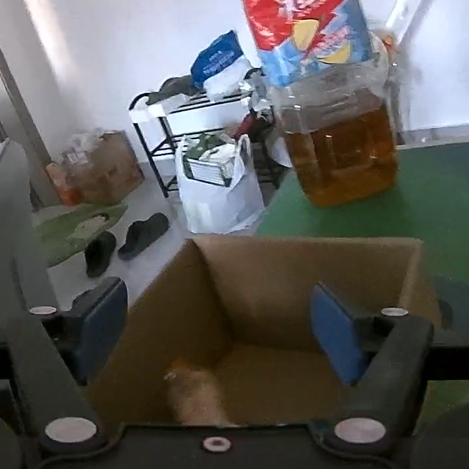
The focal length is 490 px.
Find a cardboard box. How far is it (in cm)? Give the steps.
Position in the image: (105, 174)
Opposite edges: (76, 188), (134, 154)
Apparent size = sqrt((134 - 76)^2 + (188 - 154)^2) = 67 px
Actual size ≈ 37.6 cm
Depth = focal length * actual size / apparent size = 490 * 37.6 / 67 = 275.0 cm
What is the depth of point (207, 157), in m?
1.895
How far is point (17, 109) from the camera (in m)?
2.618
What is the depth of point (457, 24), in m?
1.648
